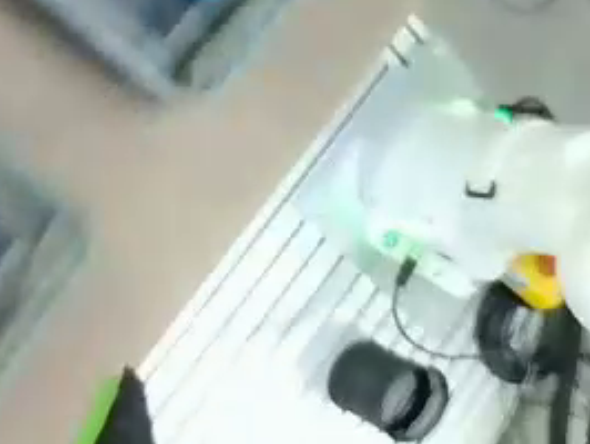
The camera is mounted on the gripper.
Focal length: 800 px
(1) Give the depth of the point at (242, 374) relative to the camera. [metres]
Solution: About 0.767 m.
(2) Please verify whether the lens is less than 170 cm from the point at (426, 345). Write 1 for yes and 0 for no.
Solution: 1
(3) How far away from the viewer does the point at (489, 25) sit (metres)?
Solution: About 1.780 m.
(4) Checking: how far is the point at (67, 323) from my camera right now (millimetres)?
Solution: About 524 mm.
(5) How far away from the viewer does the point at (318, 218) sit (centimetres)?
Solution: About 78.2 cm.
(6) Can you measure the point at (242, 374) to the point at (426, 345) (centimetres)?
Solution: About 22.0 cm.
